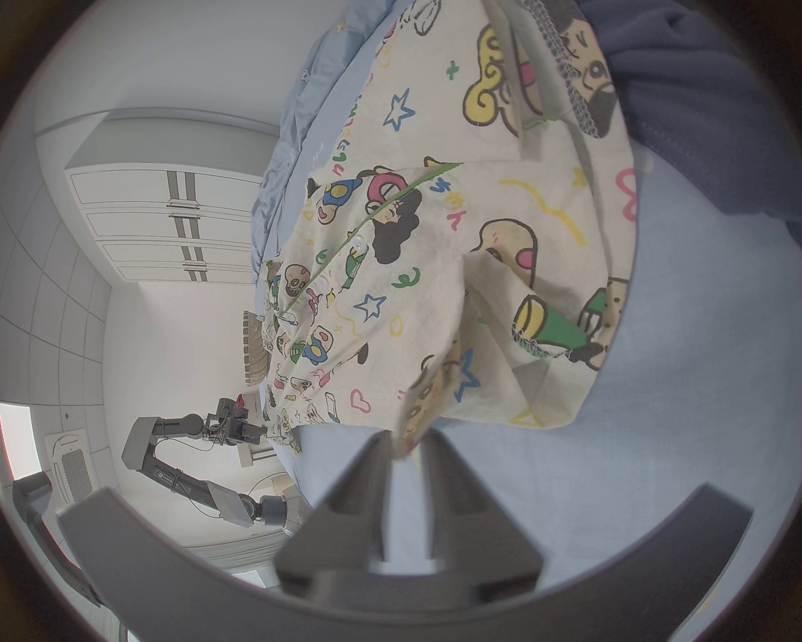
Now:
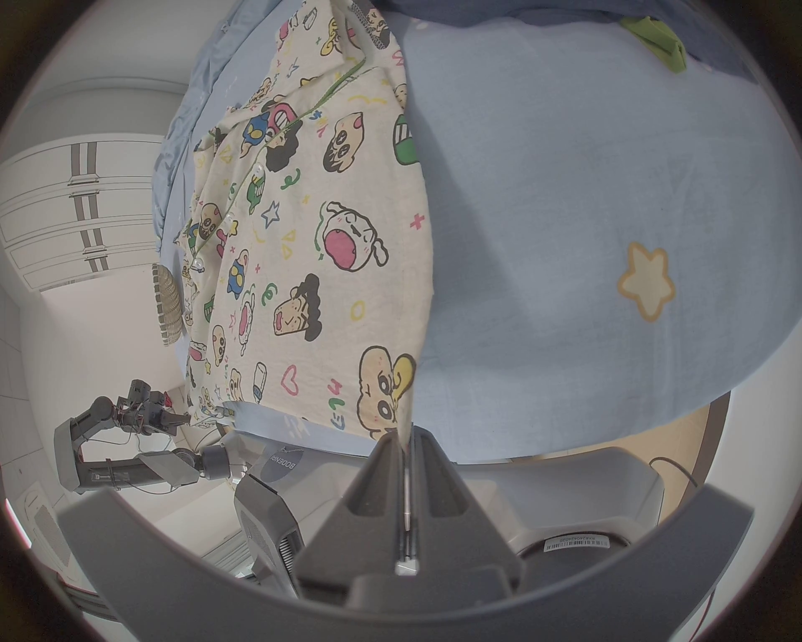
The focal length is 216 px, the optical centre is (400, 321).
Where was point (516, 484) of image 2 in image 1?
out of view
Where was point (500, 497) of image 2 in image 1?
out of view
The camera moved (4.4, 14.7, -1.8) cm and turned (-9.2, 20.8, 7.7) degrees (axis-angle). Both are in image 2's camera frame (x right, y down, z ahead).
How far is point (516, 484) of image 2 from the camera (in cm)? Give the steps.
In image 1: out of view, so can't triangulate
Estimated depth: about 11.8 cm
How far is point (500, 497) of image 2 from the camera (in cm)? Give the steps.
In image 1: out of view, so can't triangulate
Estimated depth: about 11.9 cm
